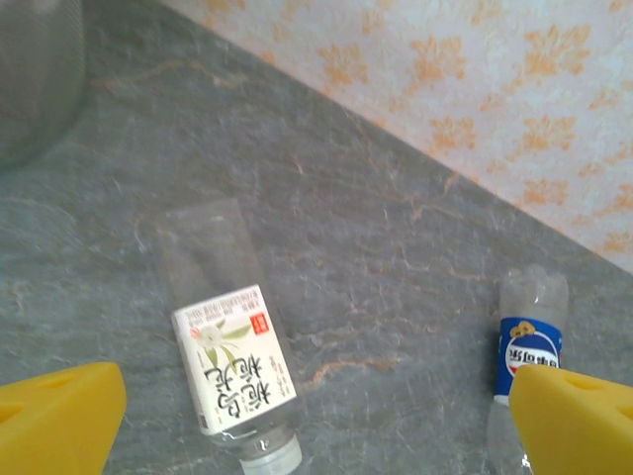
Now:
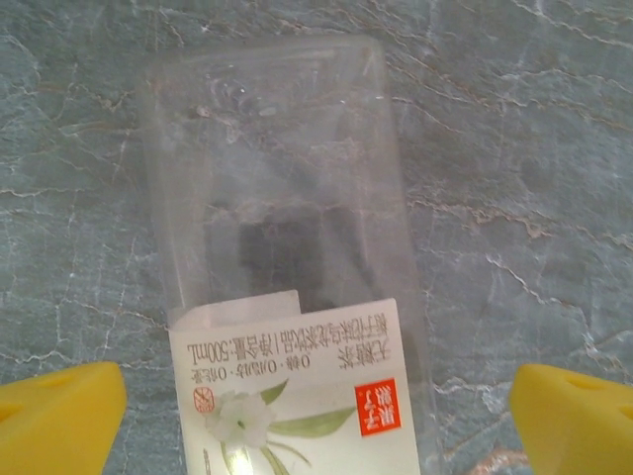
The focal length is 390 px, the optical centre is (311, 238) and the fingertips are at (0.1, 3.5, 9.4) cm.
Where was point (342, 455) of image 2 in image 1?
[249, 343]
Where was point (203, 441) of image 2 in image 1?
[196, 348]
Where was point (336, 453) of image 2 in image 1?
[247, 343]
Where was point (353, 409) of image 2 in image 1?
[250, 325]
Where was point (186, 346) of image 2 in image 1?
[184, 313]
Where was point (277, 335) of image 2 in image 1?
[218, 303]
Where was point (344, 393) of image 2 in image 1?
[246, 320]
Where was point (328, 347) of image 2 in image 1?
[238, 304]
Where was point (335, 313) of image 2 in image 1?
[238, 291]
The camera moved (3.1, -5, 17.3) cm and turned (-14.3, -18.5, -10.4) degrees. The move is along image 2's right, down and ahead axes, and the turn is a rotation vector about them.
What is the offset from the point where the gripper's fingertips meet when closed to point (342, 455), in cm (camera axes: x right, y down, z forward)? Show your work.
In image 1: (249, 343)
Lens distortion: small
With the camera's turn undone = (249, 343) rotated by (14.3, 18.5, 10.4) degrees = (367, 242)
Shift in y = 242 - 455 = -213 px
Pixels from centre = 242 - 238 = 4 px
Depth = (focal length * move down - pixels from centre * move ahead) / shift = (390 * (-5) - 4 * 17.3) / (-213) = (-1950 - 69.2) / (-213) = -2019.2 / (-213) = 9.5 cm
Right of the camera = (x - centre x) * depth / focal length = (342 - 311) * 9.5 / 390 = 0.8 cm
Down from the camera = (y - centre y) * depth / focal length = (455 - 238) * 9.5 / 390 = 5.3 cm
From the fingertips = (right, down, depth) - fingertips = (0.8, 5.3, 9.5) - (0.1, 3.5, 9.4) = (0.7, 1.8, 0.1) cm
Would closing now pinch that exact spot? maybe
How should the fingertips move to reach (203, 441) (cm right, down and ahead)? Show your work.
In image 1: (196, 348)
Lens distortion: small
With the camera's turn undone = (196, 348) rotated by (14.3, 18.5, 10.4) degrees = (319, 235)
Shift in y = 235 - 441 = -206 px
Pixels from centre = 235 - 238 = -3 px
Depth = (focal length * move down - pixels from centre * move ahead) / shift = (390 * (-5) - (-3) * 17.3) / (-206) = (-1950 - (-51.9)) / (-206) = -1898.1 / (-206) = 9.2 cm
Right of the camera = (x - centre x) * depth / focal length = (203 - 311) * 9.2 / 390 = -2.5 cm
Down from the camera = (y - centre y) * depth / focal length = (441 - 238) * 9.2 / 390 = 4.8 cm
From the fingertips = (right, down, depth) - fingertips = (-2.5, 4.8, 9.2) - (0.1, 3.5, 9.4) = (-2.6, 1.3, -0.2) cm
Would closing now pinch that exact spot? maybe
